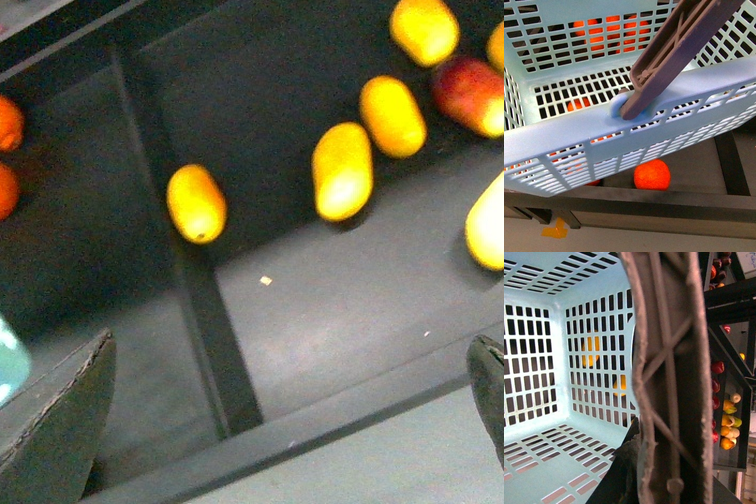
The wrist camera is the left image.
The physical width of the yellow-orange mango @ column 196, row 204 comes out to 71 mm.
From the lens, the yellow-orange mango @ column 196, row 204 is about 513 mm away.
